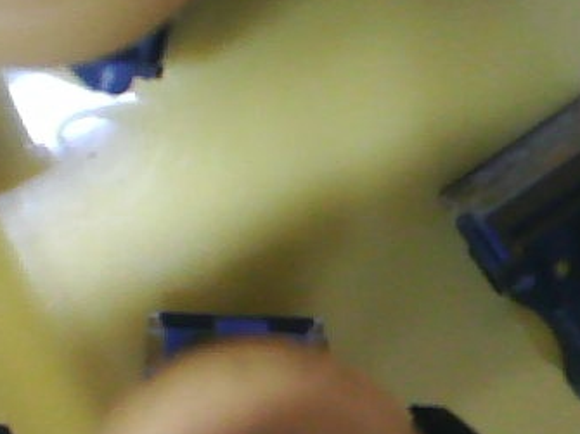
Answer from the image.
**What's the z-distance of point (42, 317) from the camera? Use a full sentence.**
The distance between the lens and point (42, 317) is 15.4cm.

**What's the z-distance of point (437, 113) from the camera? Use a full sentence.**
The distance between the lens and point (437, 113) is 15.7cm.

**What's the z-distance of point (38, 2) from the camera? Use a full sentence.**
The distance between the lens and point (38, 2) is 7.3cm.

